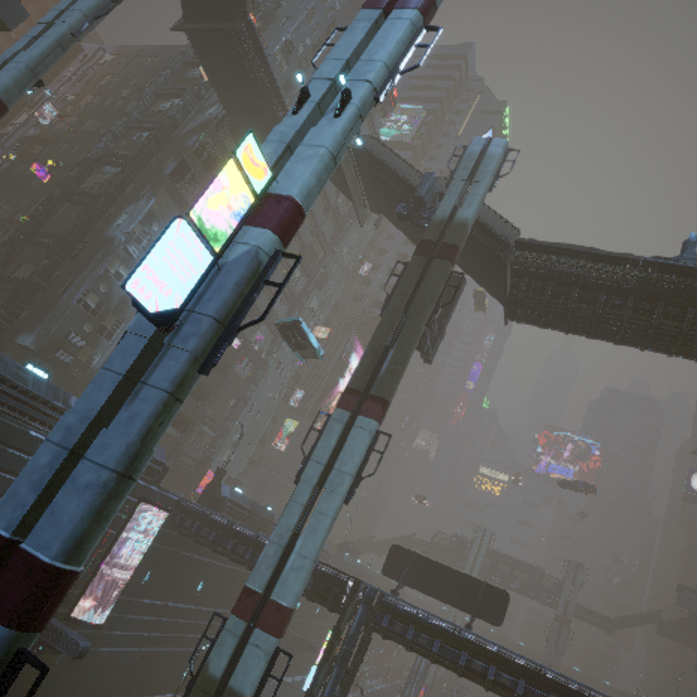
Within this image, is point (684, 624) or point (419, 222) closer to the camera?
point (419, 222)

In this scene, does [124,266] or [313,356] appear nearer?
[313,356]

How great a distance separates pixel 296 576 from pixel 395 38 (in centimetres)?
1796

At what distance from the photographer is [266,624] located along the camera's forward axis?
55.1 ft

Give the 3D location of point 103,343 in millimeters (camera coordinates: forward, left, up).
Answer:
(37493, 17963, 148)

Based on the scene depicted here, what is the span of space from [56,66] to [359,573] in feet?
217

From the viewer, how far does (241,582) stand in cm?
3757

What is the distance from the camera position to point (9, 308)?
31626 millimetres

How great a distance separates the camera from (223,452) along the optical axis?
170ft

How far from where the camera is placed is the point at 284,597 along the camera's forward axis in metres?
17.2

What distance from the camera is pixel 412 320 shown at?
73.7ft

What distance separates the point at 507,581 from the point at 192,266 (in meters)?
73.5

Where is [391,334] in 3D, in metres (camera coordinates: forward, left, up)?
(22.63, -2.09, 0.58)

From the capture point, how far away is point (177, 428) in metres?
41.8

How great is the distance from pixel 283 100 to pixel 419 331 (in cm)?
2355

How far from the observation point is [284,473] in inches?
2409

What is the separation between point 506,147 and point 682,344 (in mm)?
14163

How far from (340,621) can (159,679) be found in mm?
17452

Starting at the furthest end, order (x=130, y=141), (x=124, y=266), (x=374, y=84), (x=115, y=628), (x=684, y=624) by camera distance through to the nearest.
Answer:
(x=684, y=624), (x=130, y=141), (x=124, y=266), (x=115, y=628), (x=374, y=84)

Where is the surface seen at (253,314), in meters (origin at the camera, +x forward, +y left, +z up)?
(47.27, 8.85, 2.96)

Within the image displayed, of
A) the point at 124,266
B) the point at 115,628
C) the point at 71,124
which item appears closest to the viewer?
the point at 115,628

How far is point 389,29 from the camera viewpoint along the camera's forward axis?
14.9m

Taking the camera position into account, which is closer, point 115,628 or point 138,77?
point 115,628
